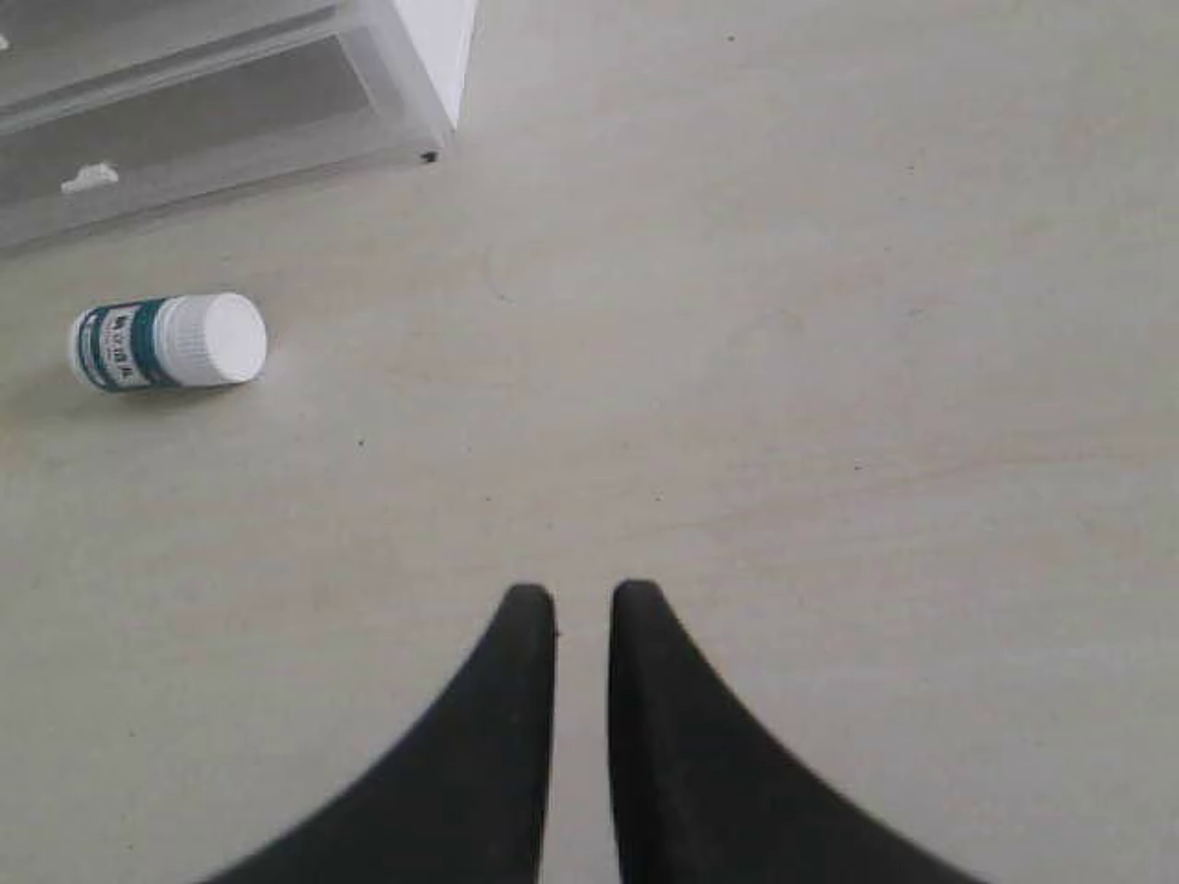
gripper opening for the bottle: 3.6 centimetres
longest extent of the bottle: 7.7 centimetres
